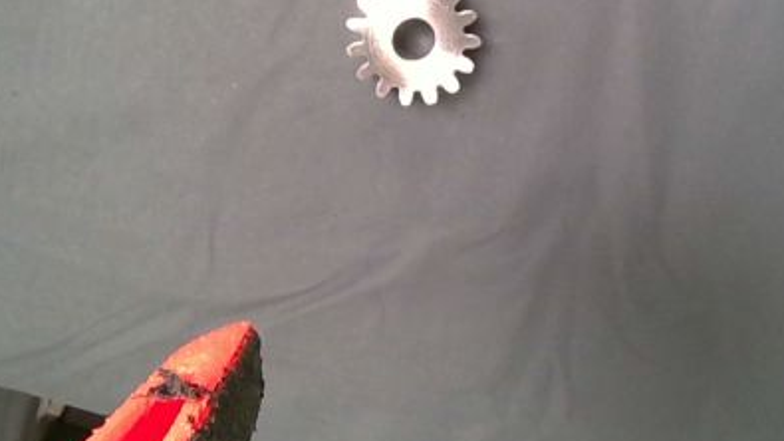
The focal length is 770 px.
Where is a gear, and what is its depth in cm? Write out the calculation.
Pixel: (405, 4)
Edge pixels: (356, 18), (472, 59)
Apparent size = √((472 - 356)² + (59 - 18)²) = 123 px
Real size ≈ 4.7 cm
Depth = focal length · real size / apparent size = 770 · 4.7 / 123 = 29.4 cm
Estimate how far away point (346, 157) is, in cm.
32.6
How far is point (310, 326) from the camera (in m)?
0.340
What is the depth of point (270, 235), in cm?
33.1
